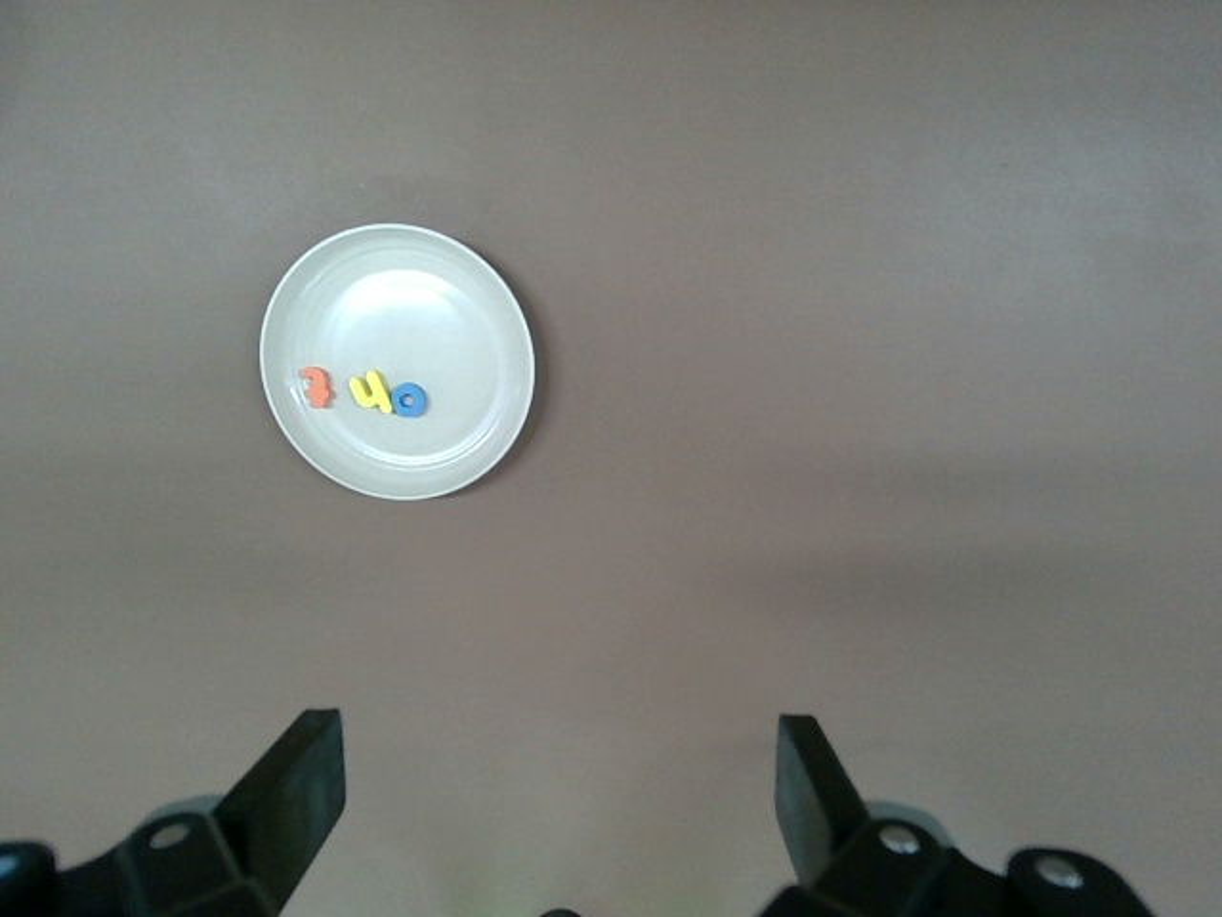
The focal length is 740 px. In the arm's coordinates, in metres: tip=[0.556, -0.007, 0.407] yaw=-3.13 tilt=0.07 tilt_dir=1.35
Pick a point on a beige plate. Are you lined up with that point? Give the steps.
Beige plate: pixel (421, 287)
Where the gripper would land: (605, 438)
Error right in the image ≈ -0.134 m
Error up in the image ≈ 0.115 m
Image right, in the arm's axes = (cos(yaw), sin(yaw)) = (cos(-3.13), sin(-3.13)) = (-1.000, -0.012)
Image up, in the arm's axes = (-sin(yaw), cos(yaw)) = (0.012, -1.000)
Move = error right × image right + error up × image up = -0.134 × (-1.000, -0.012) + 0.115 × (0.012, -1.000) = (0.135, -0.113) m
Goal = tip + move = (0.556, -0.007) + (0.135, -0.113) = (0.691, -0.120) m
Length of the move = √(0.135² + (-0.113)²) = 0.176 m
Lined up (within 0.02 m)? 0.176 ≥ 0.02, so no
